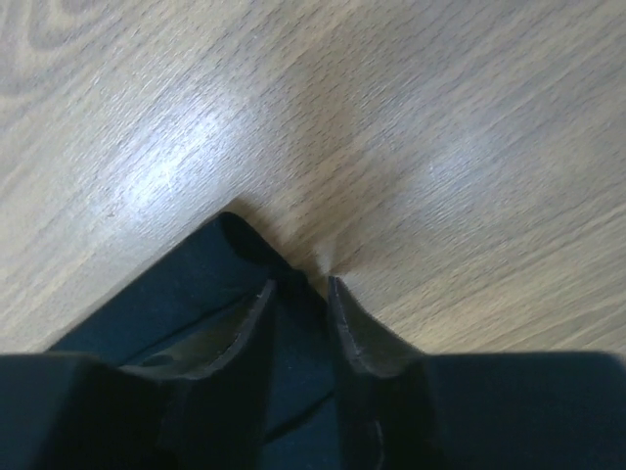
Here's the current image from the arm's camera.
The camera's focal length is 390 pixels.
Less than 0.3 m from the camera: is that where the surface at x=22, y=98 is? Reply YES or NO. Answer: YES
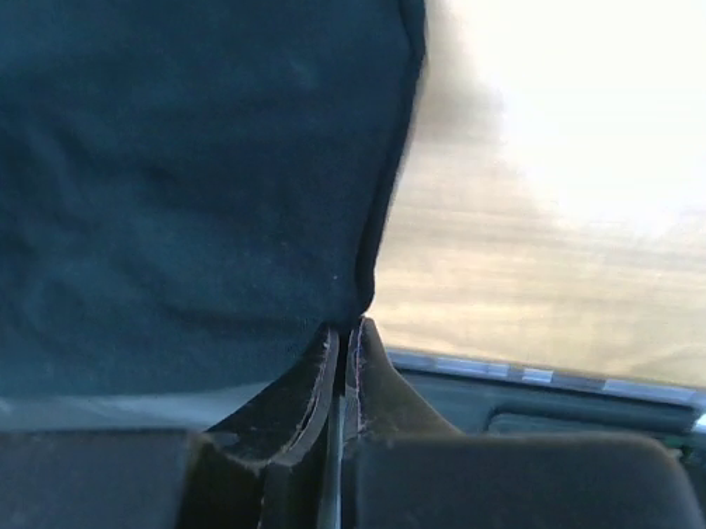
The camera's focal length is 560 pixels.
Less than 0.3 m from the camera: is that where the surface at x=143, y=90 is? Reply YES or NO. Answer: YES
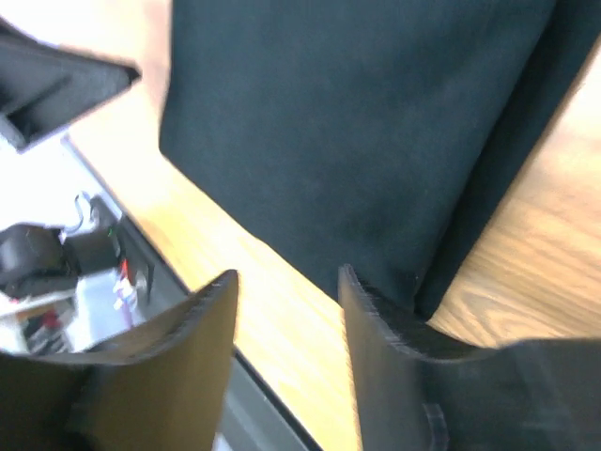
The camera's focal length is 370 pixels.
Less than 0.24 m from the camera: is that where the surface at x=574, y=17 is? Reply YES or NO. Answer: YES
